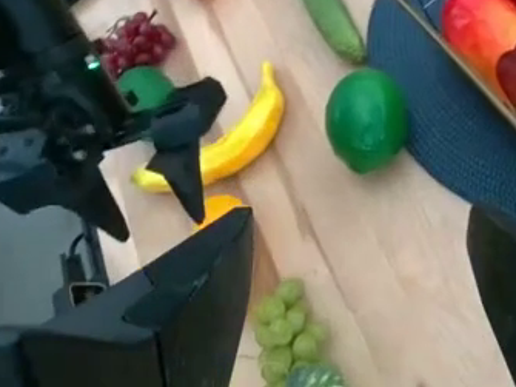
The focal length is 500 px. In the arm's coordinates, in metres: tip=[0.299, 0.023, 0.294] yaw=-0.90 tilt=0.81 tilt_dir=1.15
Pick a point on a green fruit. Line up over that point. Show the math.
Green fruit: at (365, 105)
Spot straight below the gripper: (507, 289)
Error right in the image ~ -0.083 m
Error up in the image ~ 0.139 m
Image right, in the arm's axes = (cos(yaw), sin(yaw)) = (cos(-0.90), sin(-0.90)) = (0.622, -0.783)
Image up, in the arm's axes = (-sin(yaw), cos(yaw)) = (0.783, 0.622)
Move = error right * image right + error up * image up = -0.083 * (0.622, -0.783) + 0.139 * (0.783, 0.622) = (0.057, 0.151) m
Goal = tip + move = (0.299, 0.023) + (0.057, 0.151) = (0.356, 0.174) m
Distance to move = sqrt(0.057**2 + 0.151**2) = 0.161 m
Already lined up (within 0.02 m)? 0.161 >= 0.02, so no
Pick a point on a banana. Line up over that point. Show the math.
Banana: at (236, 150)
Spot straight below the gripper: (507, 289)
Error right in the image ~ -0.221 m
Error up in the image ~ 0.129 m
Image right, in the arm's axes = (cos(yaw), sin(yaw)) = (cos(-0.90), sin(-0.90)) = (0.622, -0.783)
Image up, in the arm's axes = (-sin(yaw), cos(yaw)) = (0.783, 0.622)
Move = error right * image right + error up * image up = -0.221 * (0.622, -0.783) + 0.129 * (0.783, 0.622) = (-0.036, 0.253) m
Goal = tip + move = (0.299, 0.023) + (-0.036, 0.253) = (0.263, 0.276) m
Distance to move = sqrt((-0.036)**2 + 0.253**2) = 0.256 m
Already lined up (within 0.02 m)? 0.256 >= 0.02, so no
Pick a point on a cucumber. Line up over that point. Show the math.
Cucumber: at (325, 5)
Spot straight below the gripper: (507, 289)
Error right in the image ~ -0.128 m
Error up in the image ~ 0.261 m
Image right, in the arm's axes = (cos(yaw), sin(yaw)) = (cos(-0.90), sin(-0.90)) = (0.622, -0.783)
Image up, in the arm's axes = (-sin(yaw), cos(yaw)) = (0.783, 0.622)
Move = error right * image right + error up * image up = -0.128 * (0.622, -0.783) + 0.261 * (0.783, 0.622) = (0.125, 0.263) m
Goal = tip + move = (0.299, 0.023) + (0.125, 0.263) = (0.424, 0.286) m
Distance to move = sqrt(0.125**2 + 0.263**2) = 0.291 m
Already lined up (within 0.02 m)? 0.291 >= 0.02, so no
